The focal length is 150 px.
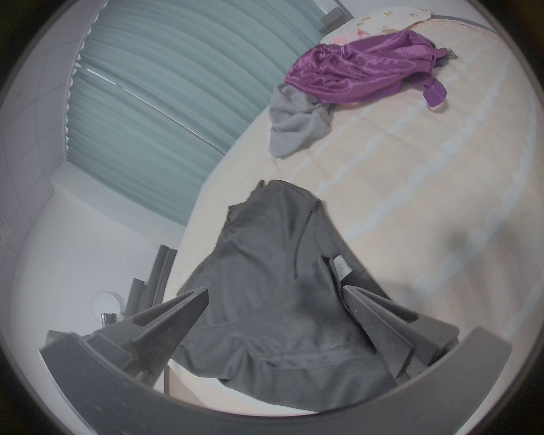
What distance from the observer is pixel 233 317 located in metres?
0.203

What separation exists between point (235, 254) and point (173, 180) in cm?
199.9

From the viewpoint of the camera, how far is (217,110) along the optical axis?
1169 mm

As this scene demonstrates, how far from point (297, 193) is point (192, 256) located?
0.522 metres

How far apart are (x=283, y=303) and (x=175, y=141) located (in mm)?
1869

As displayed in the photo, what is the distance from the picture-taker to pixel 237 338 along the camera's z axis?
0.169 meters

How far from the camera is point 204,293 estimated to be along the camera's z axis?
0.086 meters

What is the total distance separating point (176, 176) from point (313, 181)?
6.666 feet

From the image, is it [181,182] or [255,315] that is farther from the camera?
[181,182]

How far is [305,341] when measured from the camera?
0.355 ft

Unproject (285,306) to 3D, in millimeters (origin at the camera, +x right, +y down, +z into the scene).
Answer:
(15, 96, 144)

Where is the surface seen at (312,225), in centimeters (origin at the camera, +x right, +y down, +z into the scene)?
(5.0, 0.9, 17.6)

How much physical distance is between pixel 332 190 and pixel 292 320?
158mm

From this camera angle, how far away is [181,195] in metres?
1.930

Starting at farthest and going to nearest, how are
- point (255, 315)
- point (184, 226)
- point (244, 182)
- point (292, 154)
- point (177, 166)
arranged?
1. point (184, 226)
2. point (177, 166)
3. point (244, 182)
4. point (292, 154)
5. point (255, 315)

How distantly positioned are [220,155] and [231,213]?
1.450 metres

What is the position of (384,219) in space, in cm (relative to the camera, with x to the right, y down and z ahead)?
(10.6, 0.2, 11.7)

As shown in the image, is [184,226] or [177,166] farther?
[184,226]

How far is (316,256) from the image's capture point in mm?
153

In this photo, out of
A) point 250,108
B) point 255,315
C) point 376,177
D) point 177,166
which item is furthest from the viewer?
point 177,166

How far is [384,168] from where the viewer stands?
0.134 meters

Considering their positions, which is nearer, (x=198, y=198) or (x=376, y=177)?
(x=376, y=177)

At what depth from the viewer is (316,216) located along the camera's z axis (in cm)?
17.8
